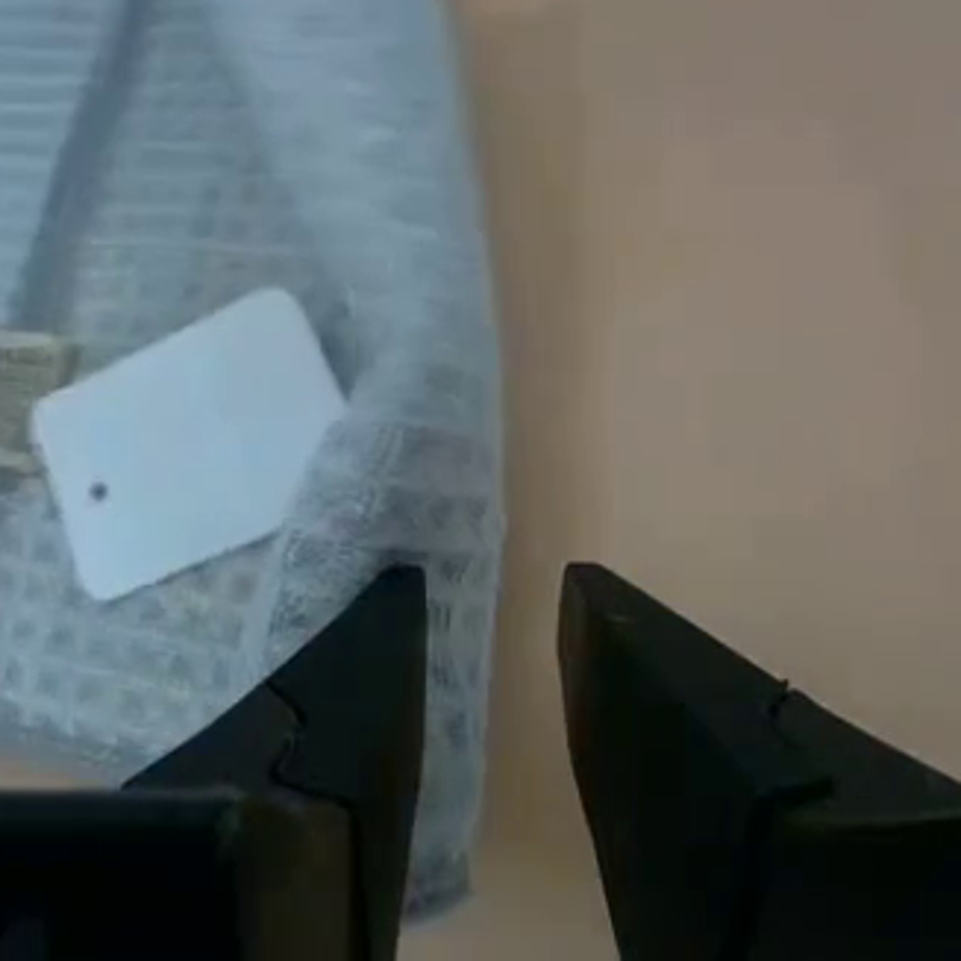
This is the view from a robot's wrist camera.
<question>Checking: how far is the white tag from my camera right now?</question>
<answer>about 15.6 cm</answer>
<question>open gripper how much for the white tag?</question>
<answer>about 5.2 cm</answer>
